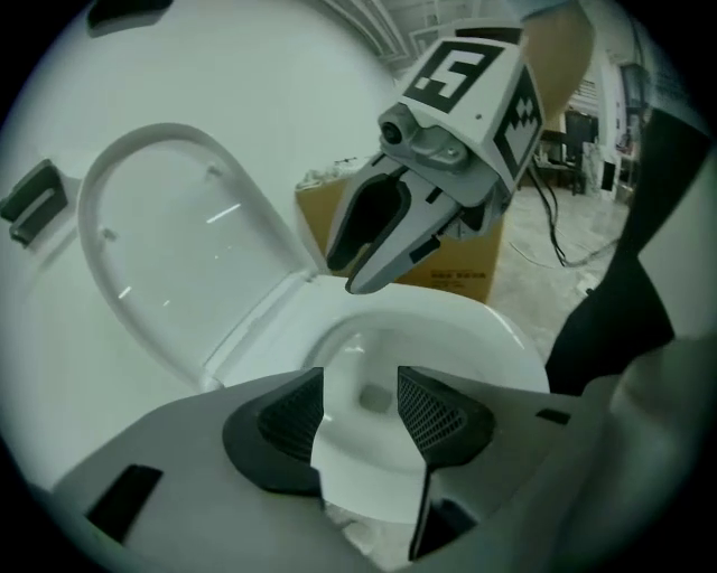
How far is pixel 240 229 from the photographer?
32.7 centimetres

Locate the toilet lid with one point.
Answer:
(167, 245)

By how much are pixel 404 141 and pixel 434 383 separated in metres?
0.144

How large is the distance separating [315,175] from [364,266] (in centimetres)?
81.5

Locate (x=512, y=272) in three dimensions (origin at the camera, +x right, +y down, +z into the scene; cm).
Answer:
(86.0, -7.2, 76.2)

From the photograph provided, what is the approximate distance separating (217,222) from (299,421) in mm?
404

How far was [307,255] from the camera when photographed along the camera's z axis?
0.428 m

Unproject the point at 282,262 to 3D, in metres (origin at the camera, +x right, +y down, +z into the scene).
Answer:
(-0.196, -0.059, 0.411)

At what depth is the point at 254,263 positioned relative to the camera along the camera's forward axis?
1.169ft

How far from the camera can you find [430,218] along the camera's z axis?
90 millimetres

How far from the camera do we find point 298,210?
2.308 feet

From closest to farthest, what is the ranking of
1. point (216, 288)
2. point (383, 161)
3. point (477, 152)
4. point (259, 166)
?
point (477, 152) < point (383, 161) < point (216, 288) < point (259, 166)

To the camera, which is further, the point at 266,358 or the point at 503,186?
the point at 266,358

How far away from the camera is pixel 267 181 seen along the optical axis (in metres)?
0.552

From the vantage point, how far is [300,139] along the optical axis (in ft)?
2.135

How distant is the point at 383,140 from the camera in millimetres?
103

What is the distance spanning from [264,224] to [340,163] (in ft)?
2.006
